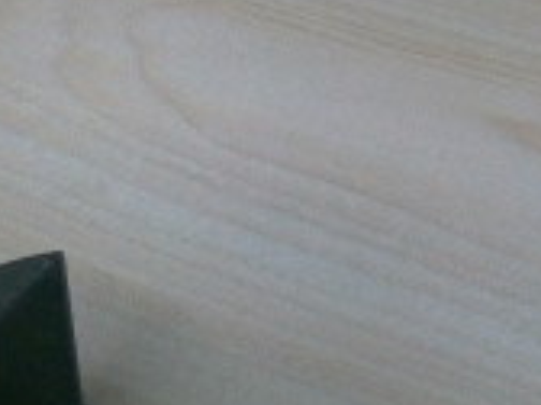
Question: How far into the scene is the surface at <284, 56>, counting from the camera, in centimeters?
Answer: 12.9 cm.

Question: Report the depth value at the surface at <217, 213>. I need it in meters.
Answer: 0.114 m.

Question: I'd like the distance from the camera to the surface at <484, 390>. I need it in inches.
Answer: 3.7 in.

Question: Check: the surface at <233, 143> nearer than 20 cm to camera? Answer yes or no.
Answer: Yes.

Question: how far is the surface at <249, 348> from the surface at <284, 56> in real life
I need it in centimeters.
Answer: 5.6 cm.

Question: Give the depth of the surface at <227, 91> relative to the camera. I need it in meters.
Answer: 0.126 m.

